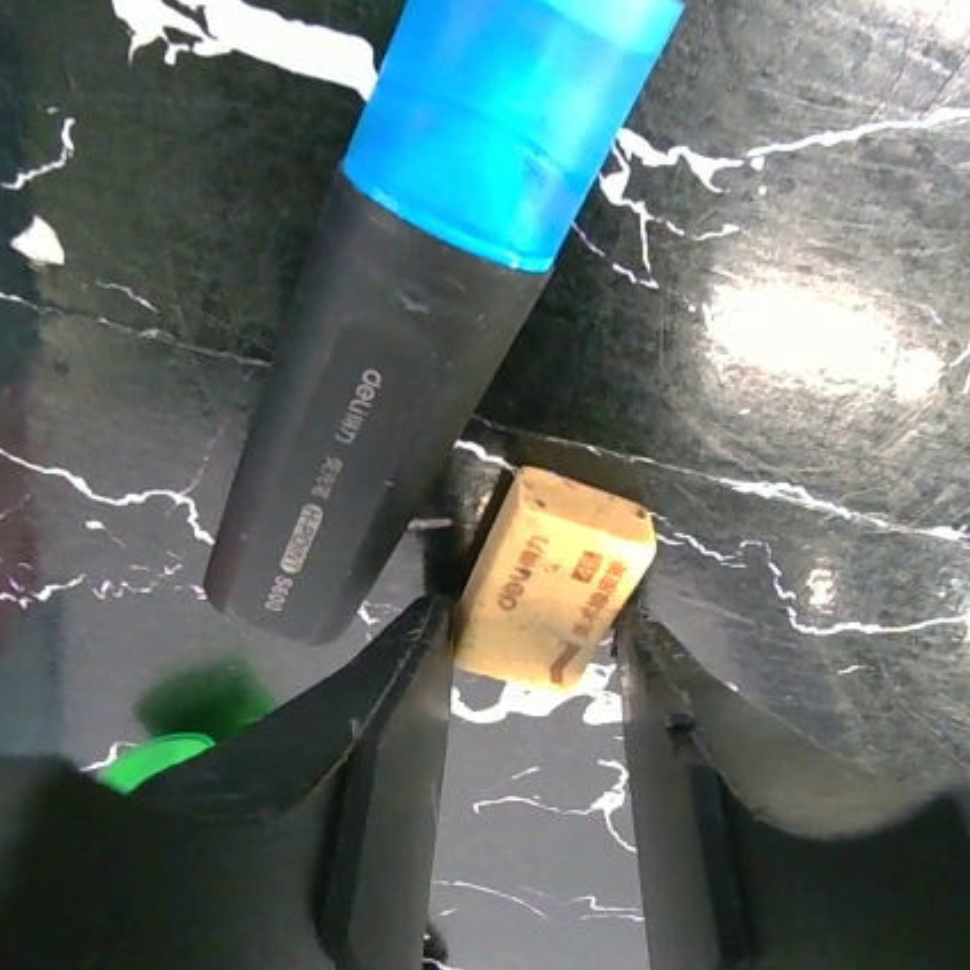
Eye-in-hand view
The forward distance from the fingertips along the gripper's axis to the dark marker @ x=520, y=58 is 1.2 centimeters.
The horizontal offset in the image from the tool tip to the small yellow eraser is 0.3 centimeters to the right.
